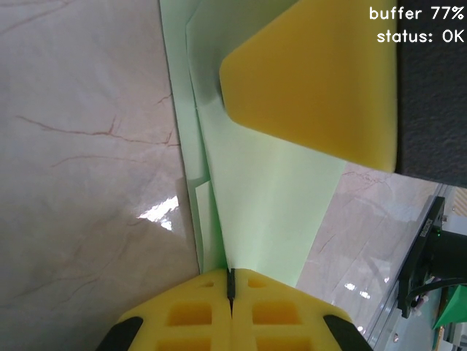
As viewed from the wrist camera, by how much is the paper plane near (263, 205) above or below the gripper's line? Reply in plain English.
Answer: It's 1.8 cm up.
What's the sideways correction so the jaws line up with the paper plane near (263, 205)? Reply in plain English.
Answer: 1.1 cm to the right, approximately.
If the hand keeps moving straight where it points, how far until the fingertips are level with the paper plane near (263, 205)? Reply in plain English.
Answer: Roughly 2.0 cm ahead of the tips.
